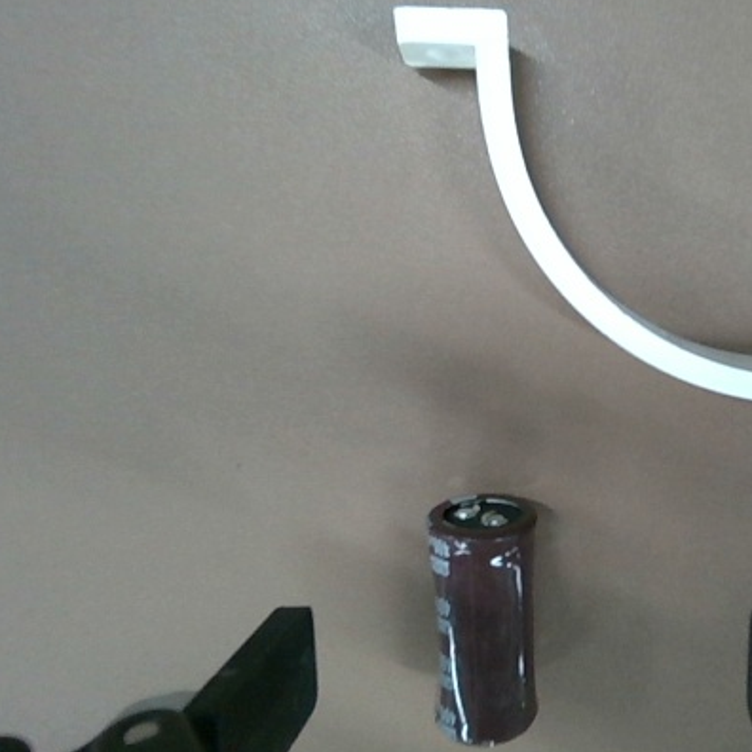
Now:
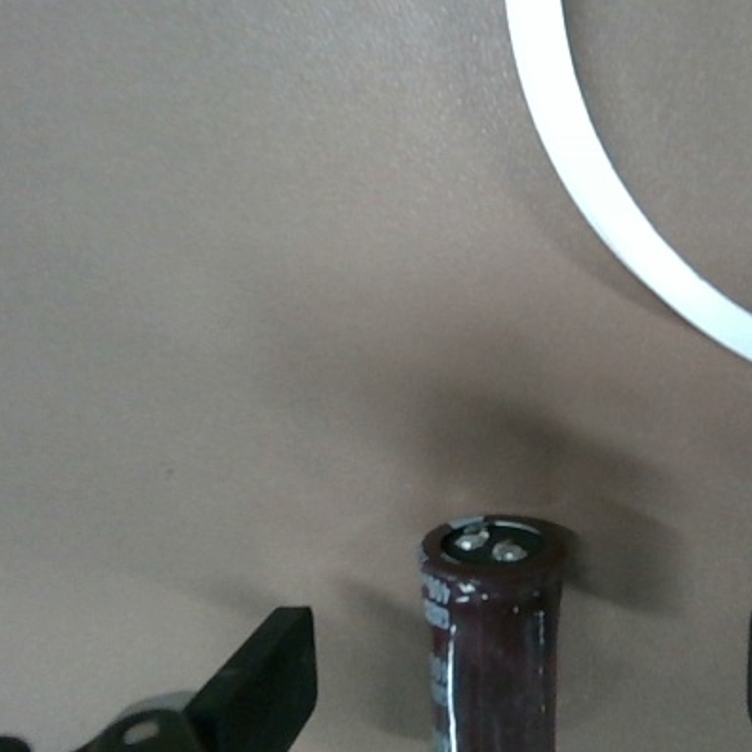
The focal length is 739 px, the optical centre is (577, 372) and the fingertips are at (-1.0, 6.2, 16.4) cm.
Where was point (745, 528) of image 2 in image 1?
[681, 501]
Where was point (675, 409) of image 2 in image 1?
[622, 409]
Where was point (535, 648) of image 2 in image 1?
[515, 591]
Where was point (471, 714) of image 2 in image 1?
[467, 641]
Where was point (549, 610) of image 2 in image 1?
[525, 564]
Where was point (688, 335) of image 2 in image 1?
[630, 353]
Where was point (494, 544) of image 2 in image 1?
[483, 514]
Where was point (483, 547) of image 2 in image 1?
[475, 517]
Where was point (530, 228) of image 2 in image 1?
[505, 275]
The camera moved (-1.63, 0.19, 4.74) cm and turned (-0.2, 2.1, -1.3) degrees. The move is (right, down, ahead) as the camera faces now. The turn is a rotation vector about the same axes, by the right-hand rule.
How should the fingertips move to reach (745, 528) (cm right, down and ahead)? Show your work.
In image 1: (681, 501)
Lens distortion: small
With the camera's turn undone = (681, 501) rotated by (0.2, -2.1, 1.3) degrees = (651, 500)
Parallax in x = 651 - 745 = -94 px
Pixels from centre = 651 - 577 = 74 px
Depth = (focal length * move right - pixels from centre * move ahead) / parallax = (739 * (-1.63) - 74 * 4.74) / (-94) = (-1204.57 - 350.76) / (-94) = -1555.33 / (-94) = 16.5 cm
Right of the camera = (x - centre x) * depth / focal length = (745 - 577) * 16.5 / 739 = 3.8 cm
Down from the camera = (y - centre y) * depth / focal length = (528 - 372) * 16.5 / 739 = 3.5 cm
From the fingertips = (right, down, depth) - fingertips = (3.8, 3.5, 16.5) - (-1.0, 6.2, 16.4) = (4.8, -2.7, 0.1) cm
If I closed now, would that point be between the fingertips? no
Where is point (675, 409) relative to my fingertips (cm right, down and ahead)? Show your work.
In image 1: (622, 409)
Lens distortion: small
With the camera's turn undone = (622, 409) rotated by (0.2, -2.1, 1.3) degrees = (594, 407)
Parallax in x = 594 - 675 = -81 px
Pixels from centre = 594 - 577 = 17 px
Depth = (focal length * move right - pixels from centre * move ahead) / parallax = (739 * (-1.63) - 17 * 4.74) / (-81) = (-1204.57 - 80.58) / (-81) = -1285.15 / (-81) = 15.9 cm
Right of the camera = (x - centre x) * depth / focal length = (675 - 577) * 15.9 / 739 = 2.1 cm
Down from the camera = (y - centre y) * depth / focal length = (409 - 372) * 15.9 / 739 = 0.8 cm
From the fingertips = (right, down, depth) - fingertips = (2.1, 0.8, 15.9) - (-1.0, 6.2, 16.4) = (3.1, -5.4, -0.5) cm
If I closed now, would that point be between the fingertips? no
